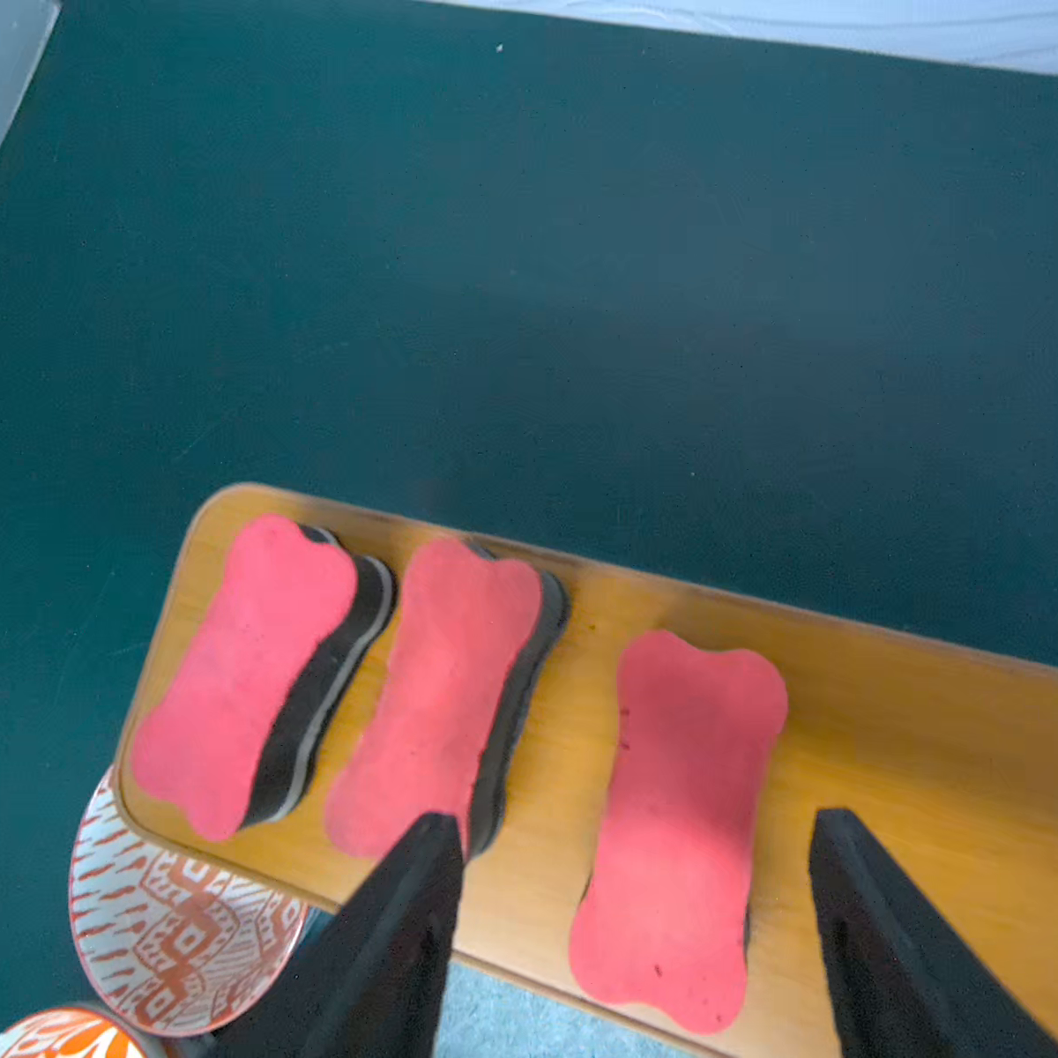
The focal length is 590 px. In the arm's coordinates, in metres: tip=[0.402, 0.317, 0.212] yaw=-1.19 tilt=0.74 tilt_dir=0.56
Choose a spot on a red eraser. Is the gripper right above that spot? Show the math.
Red eraser: at (658, 927)
Going straight down, the gripper lands at: (659, 820)
Error right in the image ≈ -0.001 m
Error up in the image ≈ -0.018 m
Image right, in the arm's axes = (cos(yaw), sin(yaw)) = (cos(-1.19), sin(-1.19)) = (0.372, -0.928)
Image up, in the arm's axes = (-sin(yaw), cos(yaw)) = (0.928, 0.372)
Move = error right × image right + error up × image up = -0.001 × (0.372, -0.928) + (-0.018) × (0.928, 0.372) = (-0.017, -0.006) m
Goal = tip + move = (0.402, 0.317) + (-0.017, -0.006) = (0.385, 0.311) m
Length of the move = √((-0.017)² + (-0.006)²) = 0.018 m
Lined up (within 0.02 m)? 0.018 < 0.02, so yes
